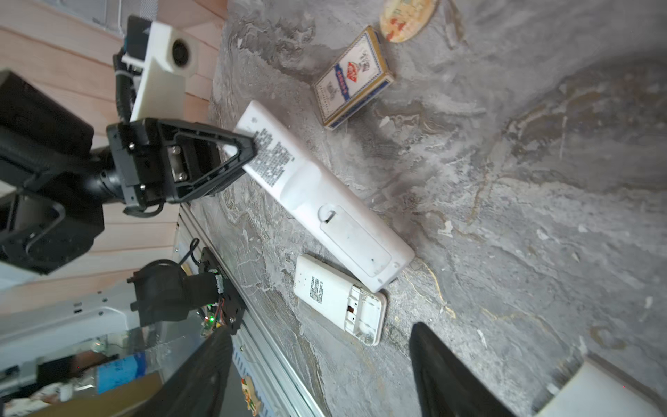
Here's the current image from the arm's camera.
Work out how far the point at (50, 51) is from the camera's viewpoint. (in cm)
42.7 centimetres.
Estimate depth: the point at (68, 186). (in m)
0.224 metres.
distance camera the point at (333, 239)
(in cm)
18.8 centimetres.
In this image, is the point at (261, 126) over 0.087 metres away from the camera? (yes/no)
Yes.
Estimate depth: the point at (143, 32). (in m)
0.186 metres.
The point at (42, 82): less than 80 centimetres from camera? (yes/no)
Yes.
